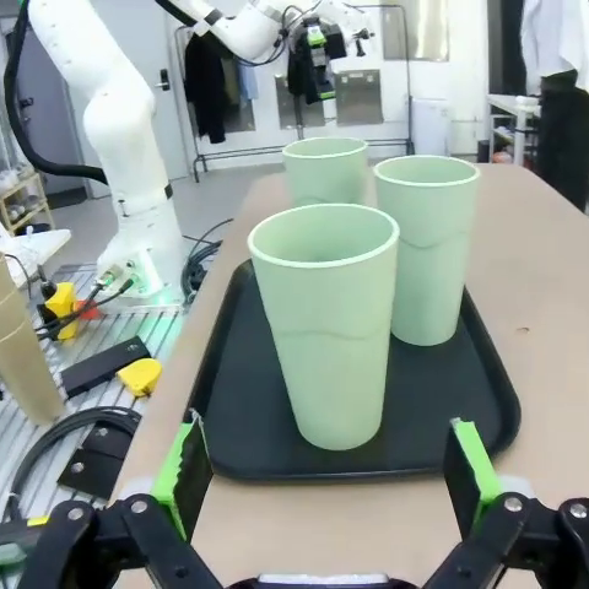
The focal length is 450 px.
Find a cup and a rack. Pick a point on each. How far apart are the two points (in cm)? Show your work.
Cup: at (345, 309), depth ≈ 23.5 cm
Rack: at (201, 158), depth ≈ 394.3 cm
Gap in the image plane ≈ 177.8 cm
Depth gap = 394.3 − 23.5 = 370.8 cm
Distance = √(gap in the image plane² + depth gap²) = √(177.8² + 370.8²) = 411.2 cm
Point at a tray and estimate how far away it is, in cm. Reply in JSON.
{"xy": [454, 379], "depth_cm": 36.3}
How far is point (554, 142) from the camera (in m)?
1.932
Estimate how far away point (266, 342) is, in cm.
42.7
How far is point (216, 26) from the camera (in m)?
0.718
